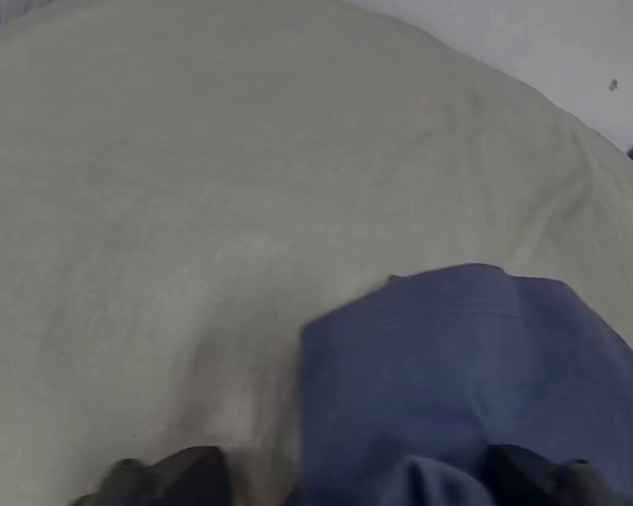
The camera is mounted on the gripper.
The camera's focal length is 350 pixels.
The photo places pixel (624, 288) at a depth of 8.4 in.
Pixel (74, 247) lies at a distance from pixel (602, 303) of about 12.5 in.
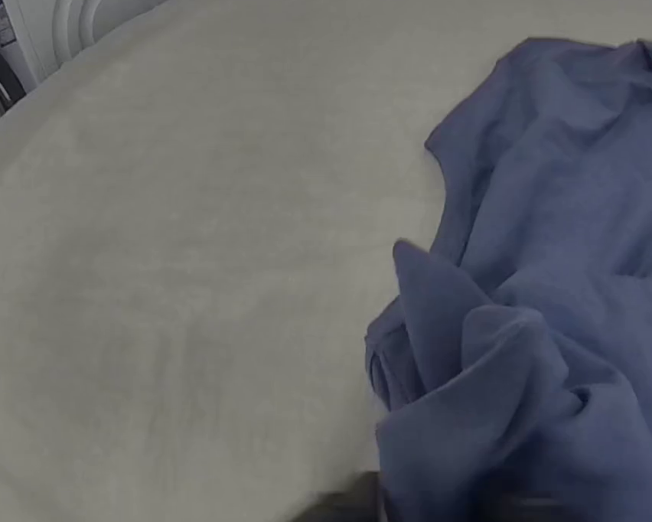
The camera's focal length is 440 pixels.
The photo places pixel (632, 290) at a depth of 7.0 in.
Pixel (379, 98) lies at a distance from pixel (389, 207) of about 5.7 in.
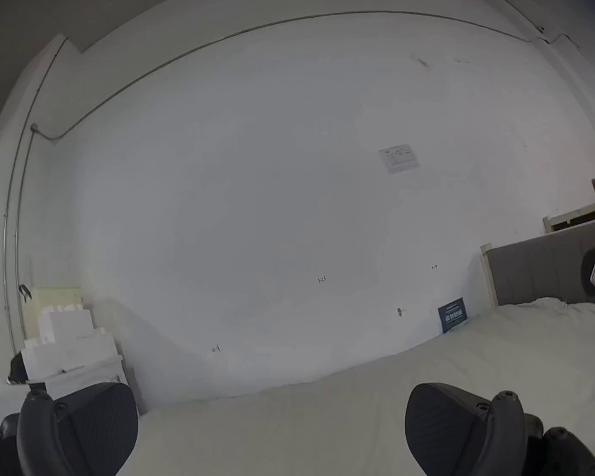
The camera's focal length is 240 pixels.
The photo places pixel (400, 141) at a depth of 53.0 in.
Pixel (98, 158) lies at a distance from pixel (370, 235) of about 83.5 in.
